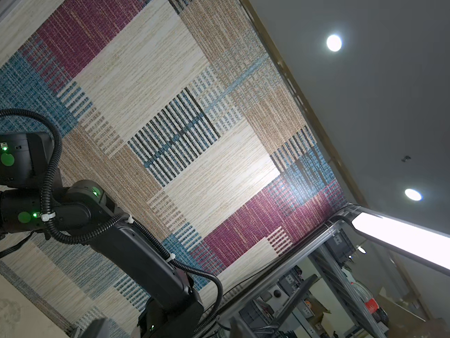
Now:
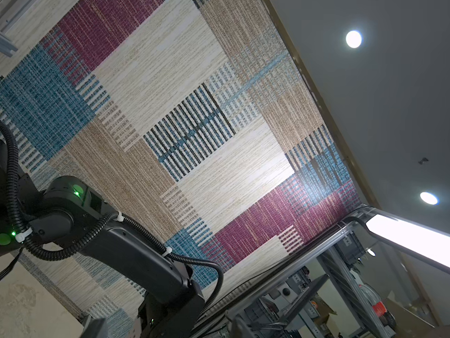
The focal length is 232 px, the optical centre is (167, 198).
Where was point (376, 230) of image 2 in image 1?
[361, 228]
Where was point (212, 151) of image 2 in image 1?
[198, 155]
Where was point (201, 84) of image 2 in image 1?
[184, 88]
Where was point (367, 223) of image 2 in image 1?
[353, 221]
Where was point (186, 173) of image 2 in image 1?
[173, 178]
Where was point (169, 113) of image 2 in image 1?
[152, 118]
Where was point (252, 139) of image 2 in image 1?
[237, 142]
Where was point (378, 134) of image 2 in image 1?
[362, 134]
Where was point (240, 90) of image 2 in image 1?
[223, 94]
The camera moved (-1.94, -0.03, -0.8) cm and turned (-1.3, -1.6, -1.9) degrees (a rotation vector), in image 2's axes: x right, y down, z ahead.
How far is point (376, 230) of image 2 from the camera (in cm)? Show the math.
Same point in image 1: (361, 228)
Lens distortion: small
Corrected for the turn = (361, 228) rotated by (1.3, 1.6, 1.9) degrees = (371, 230)
Disparity in x = 371 - 376 = -5 px, too small to triangulate
Depth: about 64.7 cm
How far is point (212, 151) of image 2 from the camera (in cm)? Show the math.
Same point in image 1: (198, 155)
Lens distortion: small
Corrected for the turn = (198, 155) rotated by (1.3, 1.6, 1.9) degrees = (206, 151)
Disparity in x = 206 - 212 = -6 px, too small to triangulate
Depth: about 67.2 cm
